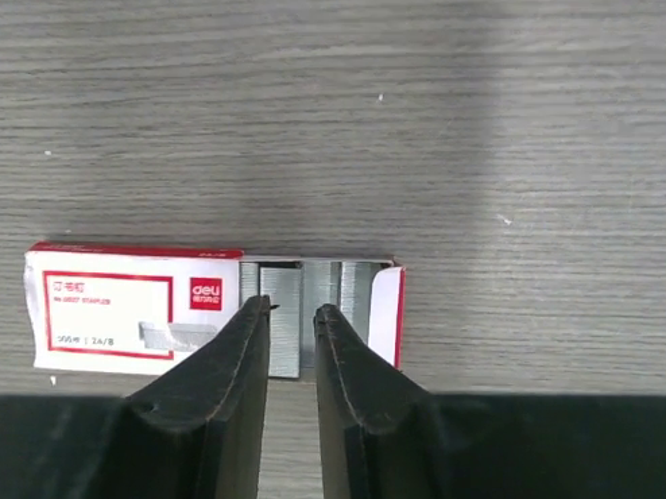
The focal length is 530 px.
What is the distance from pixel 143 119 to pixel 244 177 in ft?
0.12

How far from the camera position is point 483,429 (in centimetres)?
3.4

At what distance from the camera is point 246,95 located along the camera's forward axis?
158mm

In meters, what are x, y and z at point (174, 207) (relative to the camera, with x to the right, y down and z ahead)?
(-0.050, -0.013, 0.165)

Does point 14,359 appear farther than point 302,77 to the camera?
Yes

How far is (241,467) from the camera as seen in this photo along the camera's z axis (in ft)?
0.25

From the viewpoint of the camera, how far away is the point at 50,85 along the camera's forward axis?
0.524ft

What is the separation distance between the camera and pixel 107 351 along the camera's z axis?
0.534ft

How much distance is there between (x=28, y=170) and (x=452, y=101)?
0.14 m

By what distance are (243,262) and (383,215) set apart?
0.04 meters

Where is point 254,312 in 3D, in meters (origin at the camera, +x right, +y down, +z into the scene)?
(-0.020, 0.016, 0.130)

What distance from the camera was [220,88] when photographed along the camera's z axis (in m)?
0.16

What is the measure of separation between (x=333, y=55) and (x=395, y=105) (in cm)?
2.3

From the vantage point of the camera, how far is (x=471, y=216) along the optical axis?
0.532 ft

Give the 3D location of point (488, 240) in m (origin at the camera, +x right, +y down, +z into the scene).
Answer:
(0.047, -0.003, 0.163)

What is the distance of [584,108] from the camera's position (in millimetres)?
155

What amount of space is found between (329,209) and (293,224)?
0.48 inches

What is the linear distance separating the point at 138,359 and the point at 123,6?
108mm

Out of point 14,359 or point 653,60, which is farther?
point 14,359

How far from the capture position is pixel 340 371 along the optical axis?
3.64 inches
